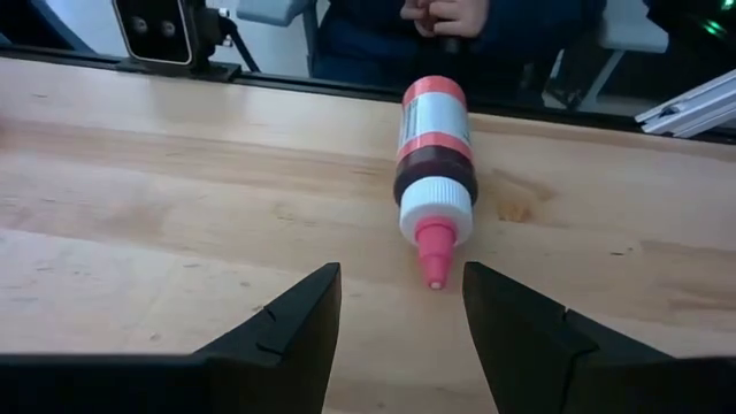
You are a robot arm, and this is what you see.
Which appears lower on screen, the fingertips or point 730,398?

Point 730,398

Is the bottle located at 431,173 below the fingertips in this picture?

No

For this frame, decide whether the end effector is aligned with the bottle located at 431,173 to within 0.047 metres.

Yes

